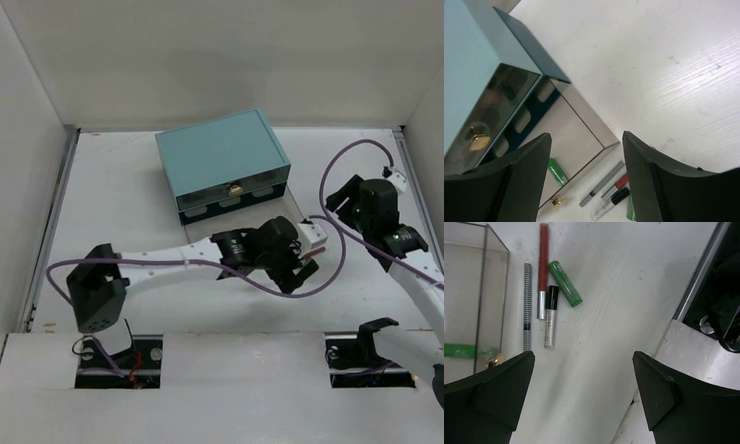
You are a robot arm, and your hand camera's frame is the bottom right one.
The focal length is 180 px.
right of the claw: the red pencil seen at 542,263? no
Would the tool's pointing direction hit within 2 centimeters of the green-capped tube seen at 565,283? no
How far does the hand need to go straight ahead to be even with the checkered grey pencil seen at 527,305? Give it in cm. 11.5
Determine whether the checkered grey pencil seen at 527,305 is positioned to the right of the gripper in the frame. no
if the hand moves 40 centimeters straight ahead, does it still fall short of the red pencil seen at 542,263 no
